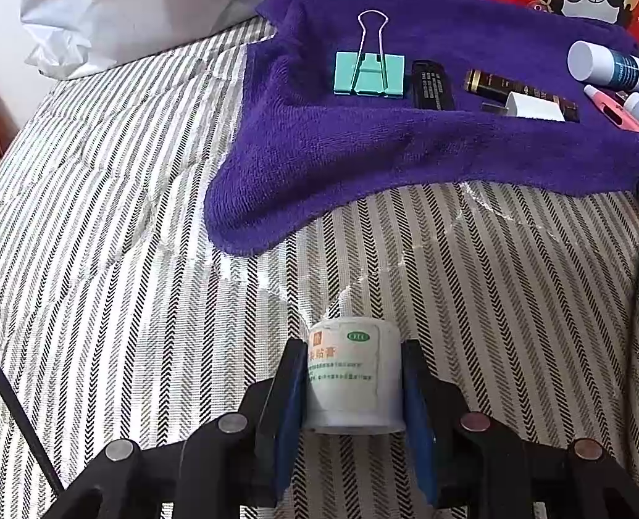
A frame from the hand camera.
Estimate, in the real 3D scene, the distance from the spot at 79,398 to the spot at 189,504. Roughly is fine.

95mm.

Could you work out the distance between the spot at 346,119 and the spot at 517,188? Roughly is fine.

93mm.

How much farther off is the spot at 517,188 than the spot at 346,119? Roughly is fine.

24mm.

From where this photo was taken, how far away is the spot at 189,504? Roughly is fine.

55mm.

Is the spot at 79,398 in excess of 300mm from the lens? Write 1 for yes and 0 for no.

0

